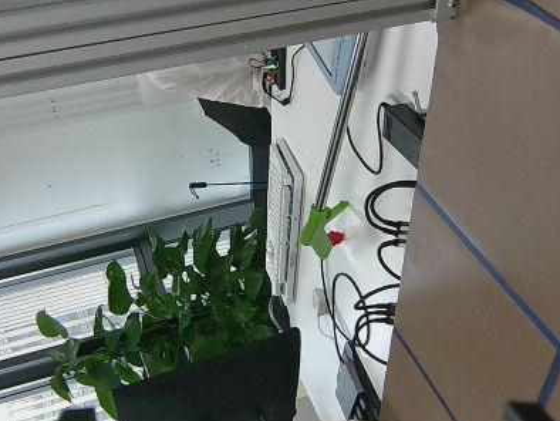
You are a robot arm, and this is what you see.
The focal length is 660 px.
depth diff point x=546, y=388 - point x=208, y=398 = -51 cm
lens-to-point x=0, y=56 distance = 45 cm
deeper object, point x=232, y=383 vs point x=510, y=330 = point x=232, y=383
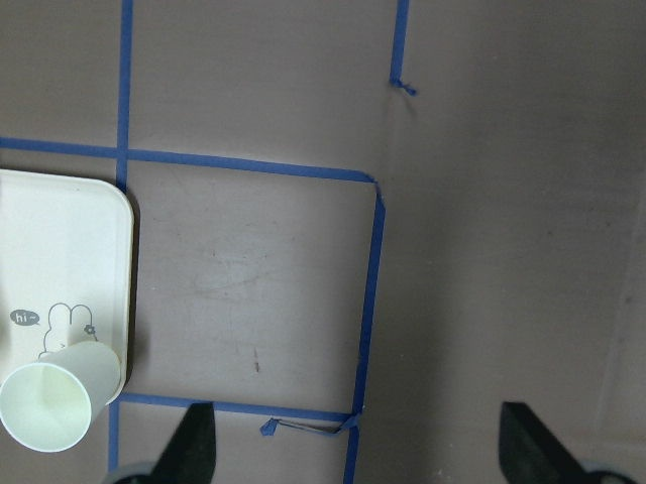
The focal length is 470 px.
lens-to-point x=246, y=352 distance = 46 cm
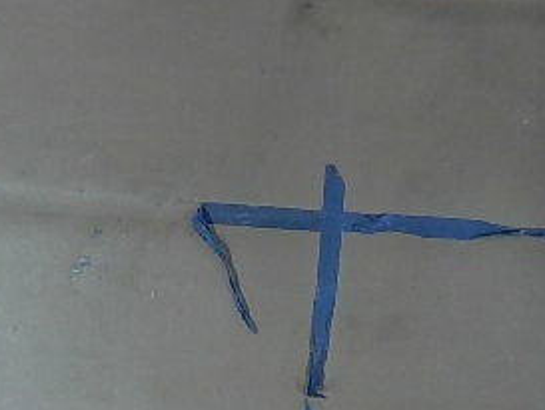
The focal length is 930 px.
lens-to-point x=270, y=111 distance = 44 cm
